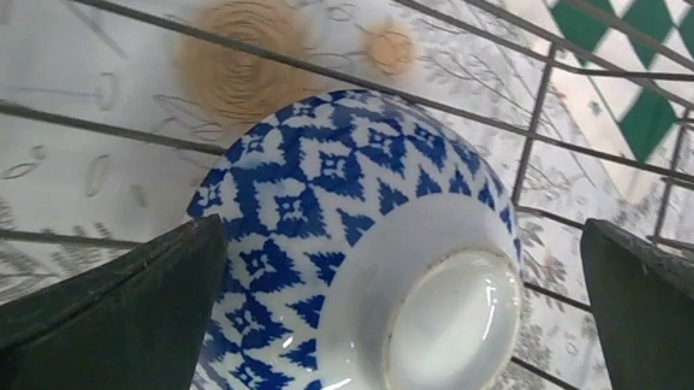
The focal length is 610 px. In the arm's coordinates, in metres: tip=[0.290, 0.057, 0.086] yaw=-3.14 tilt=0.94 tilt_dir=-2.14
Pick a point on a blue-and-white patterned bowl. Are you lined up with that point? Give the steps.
Blue-and-white patterned bowl: pixel (364, 261)
Where the gripper would land if lowered straight down: (399, 230)
Offset right in the image: about -0.013 m
Offset up in the image: about -0.004 m
Image right, in the arm's axes = (cos(yaw), sin(yaw)) = (cos(-3.14), sin(-3.14)) = (-1.000, -0.002)
Image up, in the arm's axes = (-sin(yaw), cos(yaw)) = (0.002, -1.000)
Move = offset right * image right + offset up * image up = -0.013 * (-1.000, -0.002) + (-0.004) * (0.002, -1.000) = (0.013, 0.004) m
Target = tip + move = (0.290, 0.057) + (0.013, 0.004) = (0.303, 0.061) m
Distance to move = sqrt(0.013^2 + 0.004^2) = 0.014 m
Lined up (within 0.02 m)? 0.014 < 0.02, so yes
